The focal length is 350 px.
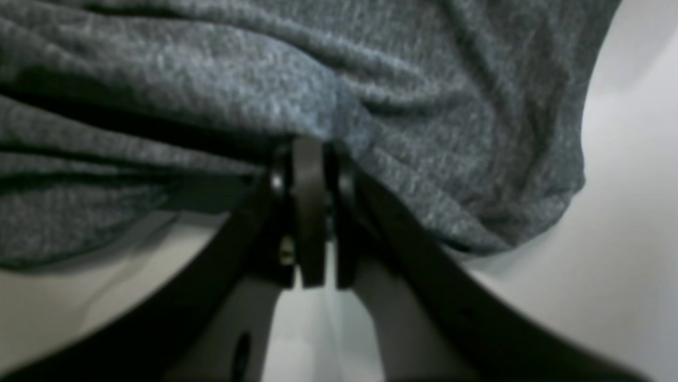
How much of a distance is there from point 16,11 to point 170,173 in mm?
71

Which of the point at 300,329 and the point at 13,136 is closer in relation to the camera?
the point at 13,136

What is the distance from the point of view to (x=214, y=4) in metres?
0.134

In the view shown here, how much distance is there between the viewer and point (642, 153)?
0.224 metres

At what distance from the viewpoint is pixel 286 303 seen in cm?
16.1

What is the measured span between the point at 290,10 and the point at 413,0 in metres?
0.059

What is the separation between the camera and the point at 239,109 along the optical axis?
113mm

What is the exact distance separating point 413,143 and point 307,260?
0.305 feet

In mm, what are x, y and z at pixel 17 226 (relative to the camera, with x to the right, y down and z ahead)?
(-121, 13, 126)

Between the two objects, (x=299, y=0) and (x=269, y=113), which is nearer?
(x=269, y=113)

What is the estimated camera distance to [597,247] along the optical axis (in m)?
0.218

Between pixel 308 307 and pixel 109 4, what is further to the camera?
pixel 308 307

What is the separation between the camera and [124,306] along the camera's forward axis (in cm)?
13.9

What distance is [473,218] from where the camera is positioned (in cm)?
17.1

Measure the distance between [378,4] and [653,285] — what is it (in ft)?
0.824

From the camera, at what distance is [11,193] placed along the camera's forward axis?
0.125 m

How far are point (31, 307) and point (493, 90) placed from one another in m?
0.227

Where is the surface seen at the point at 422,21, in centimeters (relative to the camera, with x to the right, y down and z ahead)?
(3.9, -8.0, 16.7)

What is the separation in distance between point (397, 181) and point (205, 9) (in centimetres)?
10.3

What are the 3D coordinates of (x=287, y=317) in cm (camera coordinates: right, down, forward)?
(-2.4, 5.9, 16.2)

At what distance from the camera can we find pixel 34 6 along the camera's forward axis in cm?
11.2
